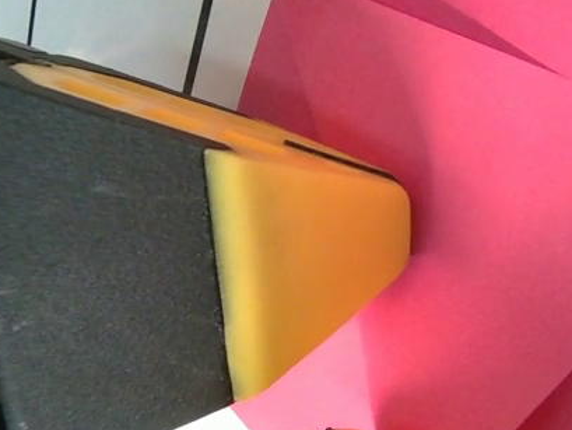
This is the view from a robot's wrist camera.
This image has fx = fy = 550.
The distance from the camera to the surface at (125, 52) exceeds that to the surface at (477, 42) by 75 mm.
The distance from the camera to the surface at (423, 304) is 98 mm.
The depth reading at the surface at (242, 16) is 130 mm.
